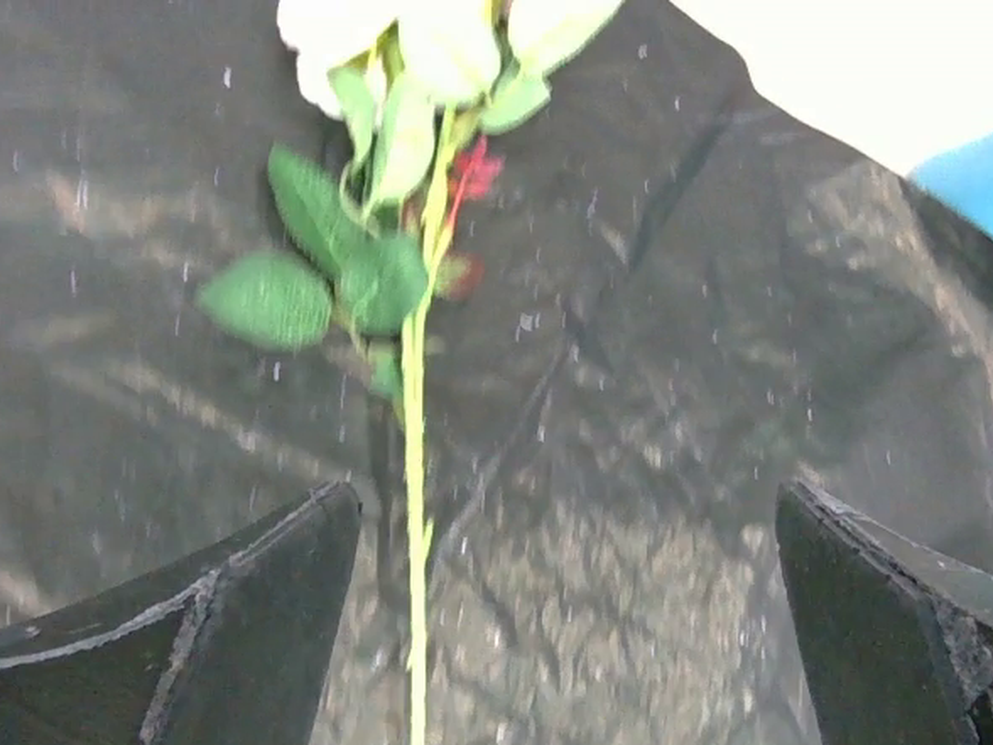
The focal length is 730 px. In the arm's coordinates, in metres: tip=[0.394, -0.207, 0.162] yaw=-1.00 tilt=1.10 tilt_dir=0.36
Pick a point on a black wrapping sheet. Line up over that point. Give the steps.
Black wrapping sheet: at (743, 325)
Spot straight below the gripper: (424, 521)
Offset right in the image ≈ 0.152 m
Offset up in the image ≈ 0.097 m
Image right, in the arm's axes = (cos(yaw), sin(yaw)) = (cos(-1.00), sin(-1.00)) = (0.540, -0.841)
Image up, in the arm's axes = (-sin(yaw), cos(yaw)) = (0.841, 0.540)
Move = offset right × image right + offset up × image up = 0.152 × (0.540, -0.841) + 0.097 × (0.841, 0.540) = (0.164, -0.075) m
Goal = tip + move = (0.394, -0.207) + (0.164, -0.075) = (0.558, -0.282) m
Length of the move = √(0.164² + (-0.075)²) = 0.180 m
Lined up already (within 0.02 m)? 0.180 ≥ 0.02, so no
